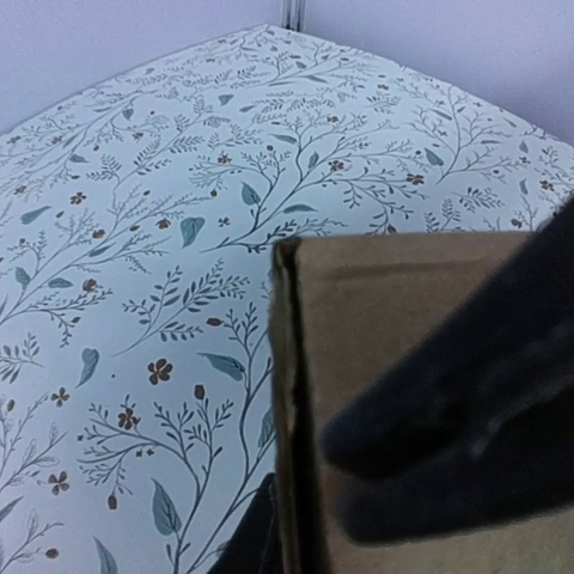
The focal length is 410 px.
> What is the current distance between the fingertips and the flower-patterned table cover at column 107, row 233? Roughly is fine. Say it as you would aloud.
Twenty-eight centimetres
